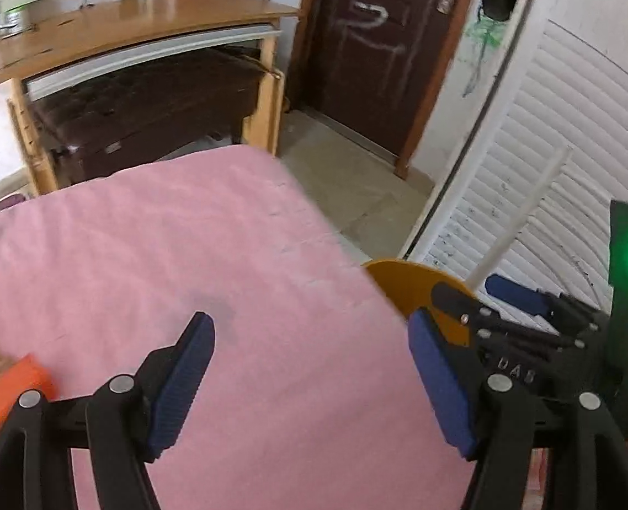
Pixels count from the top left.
Which is nearest the camera out of the wooden desk near <129, 26> and the spot at pixel <198, 99>?
A. the wooden desk near <129, 26> B. the spot at pixel <198, 99>

A

Which is nearest the camera out of the pink sheet near <141, 252> and the spot at pixel <111, 343>?
A. the spot at pixel <111, 343> B. the pink sheet near <141, 252>

A

Which is nearest the camera out of the spot at pixel <232, 60> and the spot at pixel <389, 482>?
A. the spot at pixel <389, 482> B. the spot at pixel <232, 60>

A

Which is nearest the camera out of the spot at pixel <174, 190> and the spot at pixel <137, 327>?
A. the spot at pixel <174, 190> B. the spot at pixel <137, 327>

B

What's the depth to the spot at pixel <449, 364>?
A. 5.9 centimeters B. 8.7 centimeters C. 4.0 centimeters

B

The pink sheet near <141, 252> is how far from the wooden desk near <129, 26>?
A. 93.6 centimeters B. 196.5 centimeters

A

Estimate the real-world distance between the spot at pixel <449, 364> and the spot at pixel <137, 327>.
A. 20.1 centimeters B. 28.9 centimeters

A

Determine the distance from the spot at pixel <198, 99> to the spot at pixel <389, 482>.
A. 120.9 centimeters B. 263.2 centimeters

A

